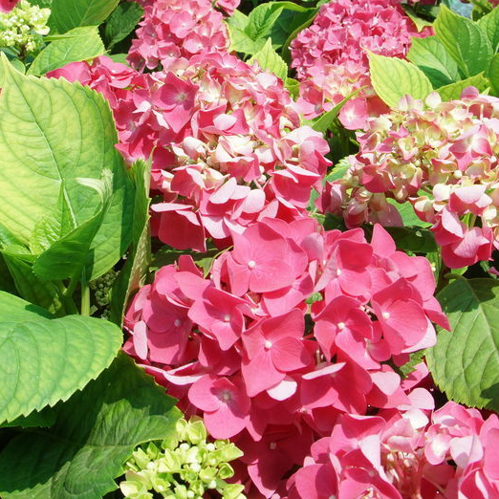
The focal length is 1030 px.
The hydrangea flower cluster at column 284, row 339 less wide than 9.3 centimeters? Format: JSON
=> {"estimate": false}
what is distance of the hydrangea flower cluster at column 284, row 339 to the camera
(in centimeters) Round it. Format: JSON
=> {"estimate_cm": 54}
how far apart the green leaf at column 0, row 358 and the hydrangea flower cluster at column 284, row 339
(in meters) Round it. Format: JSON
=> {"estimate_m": 0.15}
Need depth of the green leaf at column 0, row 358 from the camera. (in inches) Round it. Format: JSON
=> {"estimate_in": 21}
